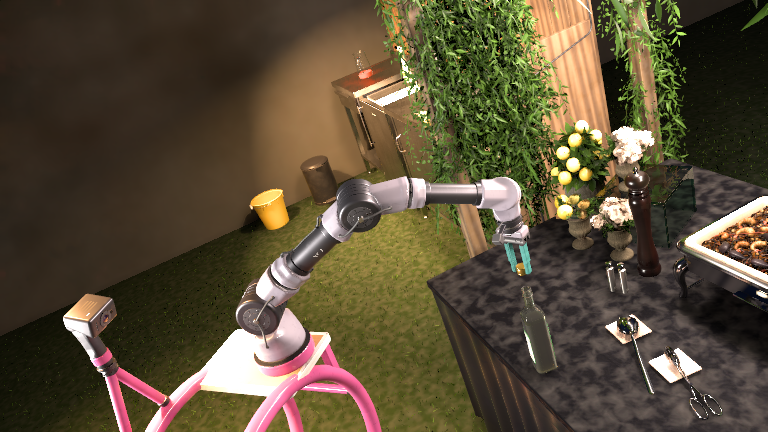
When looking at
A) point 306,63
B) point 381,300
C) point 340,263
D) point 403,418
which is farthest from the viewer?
point 306,63

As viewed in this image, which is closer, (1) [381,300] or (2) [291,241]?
(1) [381,300]

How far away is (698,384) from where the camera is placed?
5.222ft

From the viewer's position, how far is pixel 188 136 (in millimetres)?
5035

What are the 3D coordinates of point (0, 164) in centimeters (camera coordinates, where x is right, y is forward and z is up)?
(-288.8, 461.9, 38.8)

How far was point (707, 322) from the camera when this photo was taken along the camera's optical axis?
5.796 ft

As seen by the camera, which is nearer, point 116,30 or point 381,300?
point 381,300

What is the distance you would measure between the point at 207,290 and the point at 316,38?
224.9 cm

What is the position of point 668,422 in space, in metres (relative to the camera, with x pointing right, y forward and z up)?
(0.706, 1.521, -0.512)

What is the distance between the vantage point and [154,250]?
5242mm

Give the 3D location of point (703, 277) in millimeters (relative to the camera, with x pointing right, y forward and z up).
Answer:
(919, 1764, -177)

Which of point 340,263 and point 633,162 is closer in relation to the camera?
point 633,162

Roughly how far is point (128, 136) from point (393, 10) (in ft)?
7.657

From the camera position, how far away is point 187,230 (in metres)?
5.286

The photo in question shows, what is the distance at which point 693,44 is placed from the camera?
19.452 ft

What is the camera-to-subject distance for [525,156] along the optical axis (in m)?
2.394

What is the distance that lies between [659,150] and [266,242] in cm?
322.0

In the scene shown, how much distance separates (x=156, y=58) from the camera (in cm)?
476.0

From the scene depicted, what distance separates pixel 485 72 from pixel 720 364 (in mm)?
1201

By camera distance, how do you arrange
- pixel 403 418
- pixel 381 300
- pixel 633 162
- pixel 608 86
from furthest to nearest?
1. pixel 608 86
2. pixel 381 300
3. pixel 403 418
4. pixel 633 162

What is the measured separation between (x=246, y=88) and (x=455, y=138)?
3.226 m

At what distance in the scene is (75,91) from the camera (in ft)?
15.213

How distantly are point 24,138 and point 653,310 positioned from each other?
4556mm
